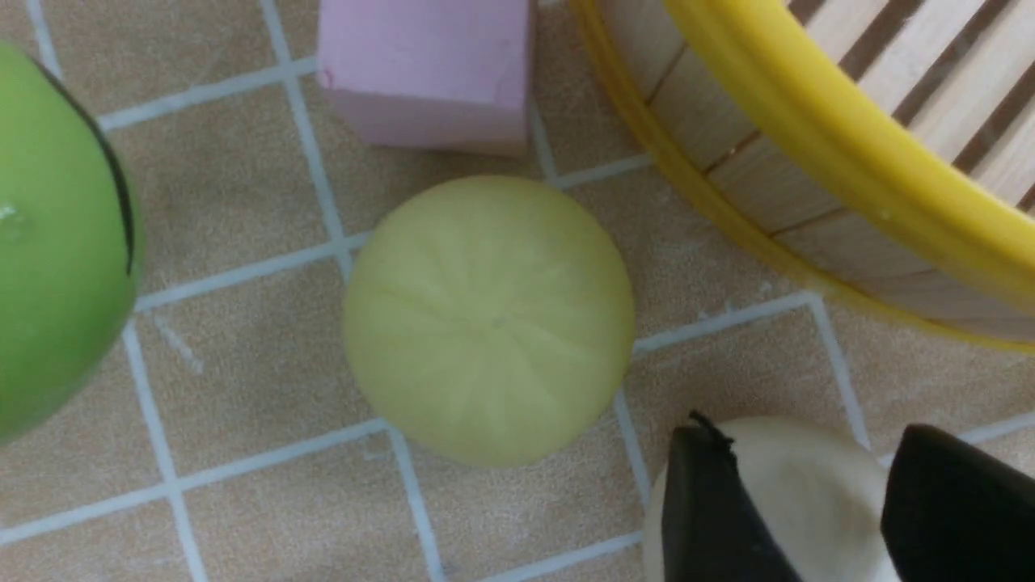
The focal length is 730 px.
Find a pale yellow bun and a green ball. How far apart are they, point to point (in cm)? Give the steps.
Pale yellow bun: at (490, 319), depth ≈ 12.5 cm
Green ball: at (57, 242), depth ≈ 11.0 cm
Gap across the image ≈ 6.5 cm
Depth gap = 12.5 - 11.0 = 1.5 cm
Distance = sqrt(gap across the image^2 + depth gap^2) = sqrt(6.5^2 + 1.5^2) = 6.7 cm
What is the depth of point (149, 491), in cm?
15.7
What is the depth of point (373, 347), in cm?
12.9
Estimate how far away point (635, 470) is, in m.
0.160
